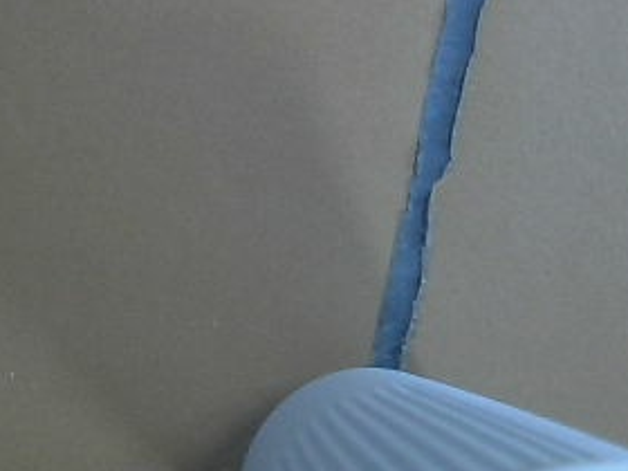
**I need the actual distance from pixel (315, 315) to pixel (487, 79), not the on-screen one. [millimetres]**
Approximately 68 millimetres.

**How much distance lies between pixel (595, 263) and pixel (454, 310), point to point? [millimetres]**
Approximately 37 millimetres.

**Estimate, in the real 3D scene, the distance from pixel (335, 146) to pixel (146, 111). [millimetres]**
Approximately 44 millimetres.

